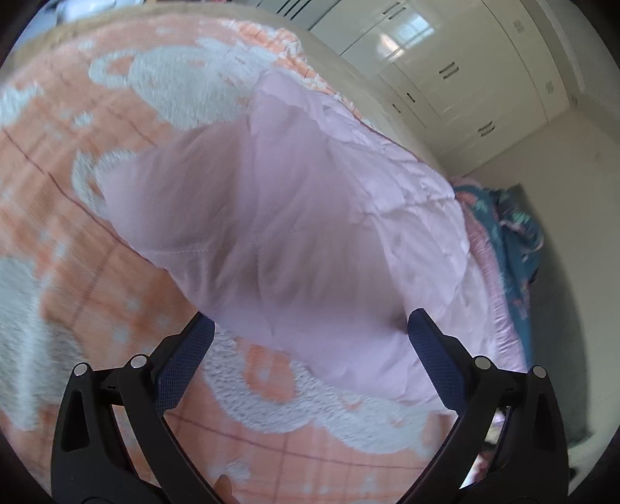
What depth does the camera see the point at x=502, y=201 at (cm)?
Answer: Somewhere near 109.3 centimetres.
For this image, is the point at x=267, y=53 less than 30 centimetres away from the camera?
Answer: no
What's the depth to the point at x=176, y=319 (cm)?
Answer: About 11.0 centimetres from the camera.
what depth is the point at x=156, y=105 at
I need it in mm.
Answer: Roughly 158 millimetres from the viewpoint.
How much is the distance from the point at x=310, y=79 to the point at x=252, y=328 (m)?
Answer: approx 0.504 metres
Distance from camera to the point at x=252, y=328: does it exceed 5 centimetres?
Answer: yes
